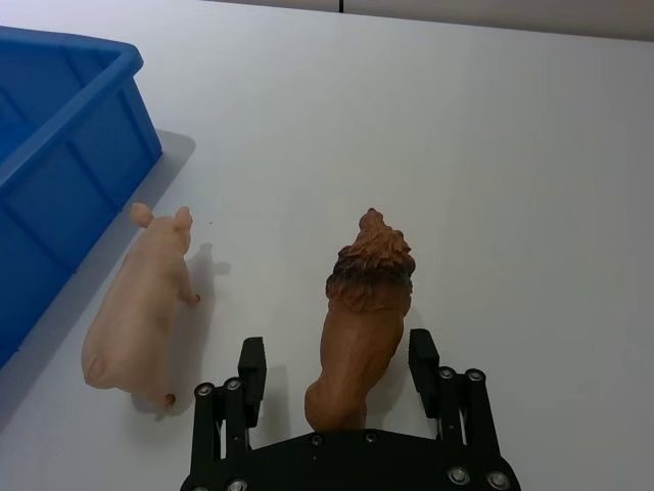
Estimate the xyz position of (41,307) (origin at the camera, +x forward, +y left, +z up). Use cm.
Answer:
(20.8, 14.8, -3.2)

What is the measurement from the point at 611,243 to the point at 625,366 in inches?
2.85

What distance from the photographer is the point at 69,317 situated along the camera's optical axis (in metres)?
0.21

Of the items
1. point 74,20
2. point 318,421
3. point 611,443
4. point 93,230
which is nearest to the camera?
point 318,421

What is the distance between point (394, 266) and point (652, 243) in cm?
16.7

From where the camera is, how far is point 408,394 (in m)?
0.18

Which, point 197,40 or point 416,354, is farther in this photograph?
point 197,40

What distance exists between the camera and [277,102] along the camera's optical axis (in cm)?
31.8

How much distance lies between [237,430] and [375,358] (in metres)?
0.05

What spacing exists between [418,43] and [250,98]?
0.535ft

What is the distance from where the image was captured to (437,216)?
0.789 ft

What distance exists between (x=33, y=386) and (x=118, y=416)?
1.85 inches

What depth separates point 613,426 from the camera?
0.17 m

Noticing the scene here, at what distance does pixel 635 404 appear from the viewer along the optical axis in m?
0.17

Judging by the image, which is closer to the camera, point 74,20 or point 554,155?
point 554,155

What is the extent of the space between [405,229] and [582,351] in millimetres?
107

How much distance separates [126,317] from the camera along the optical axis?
0.506 feet

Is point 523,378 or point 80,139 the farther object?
point 80,139

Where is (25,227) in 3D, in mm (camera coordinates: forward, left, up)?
(187, 141, 9)

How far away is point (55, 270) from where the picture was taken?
0.21 metres

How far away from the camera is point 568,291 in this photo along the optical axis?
20.7cm

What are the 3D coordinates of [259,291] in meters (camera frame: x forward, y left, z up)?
(0.215, 0.035, -0.024)

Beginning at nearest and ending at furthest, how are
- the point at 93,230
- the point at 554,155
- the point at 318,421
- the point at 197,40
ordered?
1. the point at 318,421
2. the point at 93,230
3. the point at 554,155
4. the point at 197,40
